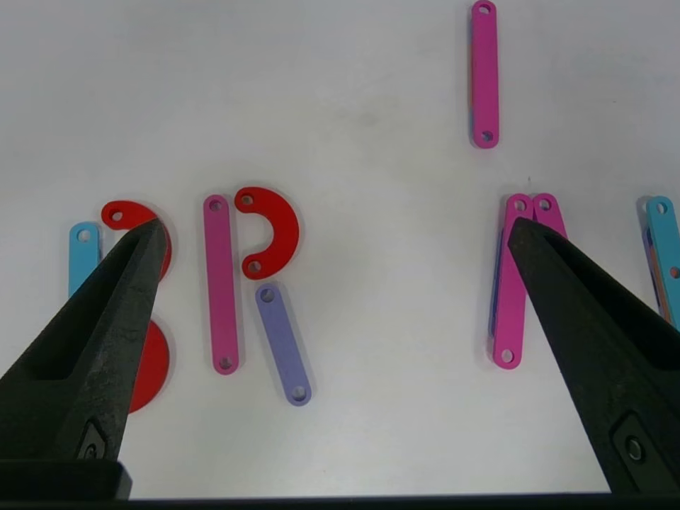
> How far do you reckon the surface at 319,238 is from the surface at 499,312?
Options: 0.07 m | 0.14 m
0.14 m
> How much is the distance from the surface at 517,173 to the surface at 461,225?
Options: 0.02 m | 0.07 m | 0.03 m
0.07 m
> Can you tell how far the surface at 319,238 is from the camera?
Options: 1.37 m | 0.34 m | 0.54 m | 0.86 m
0.34 m
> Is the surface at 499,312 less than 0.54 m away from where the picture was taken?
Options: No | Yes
Yes
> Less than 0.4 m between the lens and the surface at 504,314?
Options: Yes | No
Yes
